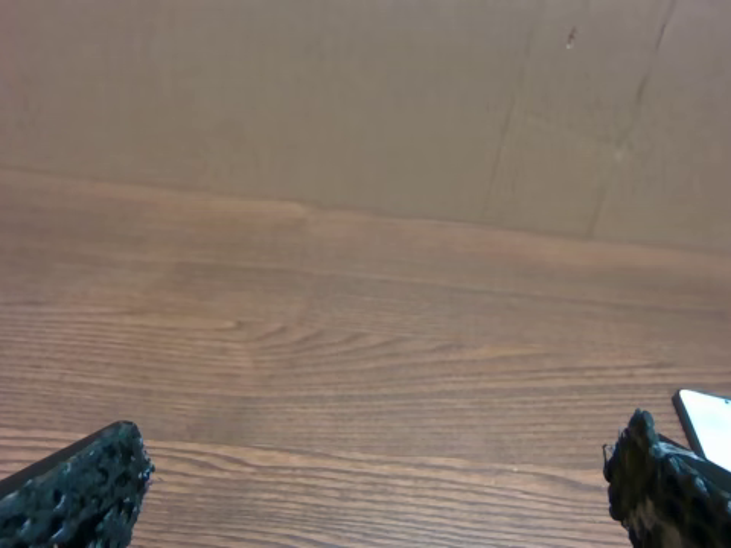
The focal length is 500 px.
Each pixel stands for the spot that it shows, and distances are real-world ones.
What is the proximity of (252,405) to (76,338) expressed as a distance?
147 mm

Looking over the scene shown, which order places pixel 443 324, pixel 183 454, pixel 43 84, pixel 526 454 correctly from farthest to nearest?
1. pixel 43 84
2. pixel 443 324
3. pixel 526 454
4. pixel 183 454

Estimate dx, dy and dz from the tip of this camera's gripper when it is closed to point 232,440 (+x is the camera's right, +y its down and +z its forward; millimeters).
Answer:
(-83, 66, 205)

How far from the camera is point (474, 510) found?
0.903 ft

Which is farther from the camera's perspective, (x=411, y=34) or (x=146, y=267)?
(x=411, y=34)

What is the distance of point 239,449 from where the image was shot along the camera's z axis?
0.970ft

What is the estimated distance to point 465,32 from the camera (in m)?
0.529

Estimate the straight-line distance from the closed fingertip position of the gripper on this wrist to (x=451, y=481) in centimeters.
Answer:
22.0

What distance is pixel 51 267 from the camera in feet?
1.457

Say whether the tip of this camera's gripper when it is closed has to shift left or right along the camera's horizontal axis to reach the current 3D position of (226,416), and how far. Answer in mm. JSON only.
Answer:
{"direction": "left", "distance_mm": 91}

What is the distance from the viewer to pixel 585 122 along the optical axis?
57.1cm

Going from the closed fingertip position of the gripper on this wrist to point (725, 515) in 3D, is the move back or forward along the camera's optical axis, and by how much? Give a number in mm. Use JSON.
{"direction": "back", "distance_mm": 30}

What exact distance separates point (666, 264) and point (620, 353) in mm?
244

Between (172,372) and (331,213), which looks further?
(331,213)

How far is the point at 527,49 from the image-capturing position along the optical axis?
0.535 metres

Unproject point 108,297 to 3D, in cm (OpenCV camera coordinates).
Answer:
(-21.0, 1.9, 41.4)

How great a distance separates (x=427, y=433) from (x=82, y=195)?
0.481m

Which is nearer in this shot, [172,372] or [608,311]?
[172,372]

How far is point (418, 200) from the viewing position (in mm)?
621

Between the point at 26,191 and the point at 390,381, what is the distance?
479 mm

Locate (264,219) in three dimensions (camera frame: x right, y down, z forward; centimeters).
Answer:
(-11.5, -6.1, 56.9)

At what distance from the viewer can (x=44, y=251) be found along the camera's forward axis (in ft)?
1.526

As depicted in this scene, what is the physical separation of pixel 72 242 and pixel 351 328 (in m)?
0.288

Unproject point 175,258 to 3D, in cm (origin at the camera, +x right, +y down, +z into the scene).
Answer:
(-17.9, -1.5, 47.7)

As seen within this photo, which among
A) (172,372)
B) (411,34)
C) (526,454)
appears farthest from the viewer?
(411,34)

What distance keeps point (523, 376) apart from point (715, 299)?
12.17 inches

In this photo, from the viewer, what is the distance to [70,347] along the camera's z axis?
1.175 ft
